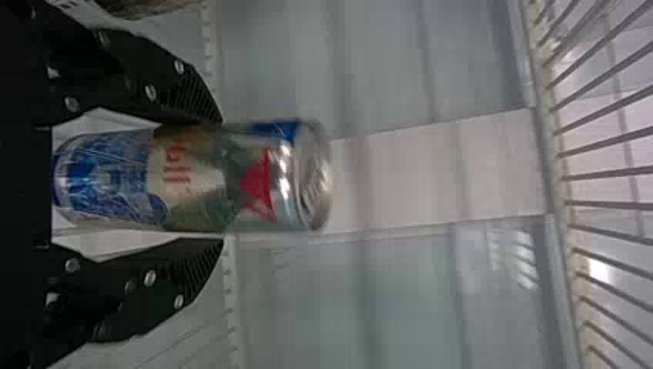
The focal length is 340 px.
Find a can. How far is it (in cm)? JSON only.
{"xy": [200, 179], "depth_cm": 14.5}
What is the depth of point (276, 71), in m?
0.33
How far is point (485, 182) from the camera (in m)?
0.27
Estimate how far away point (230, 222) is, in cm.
14.6
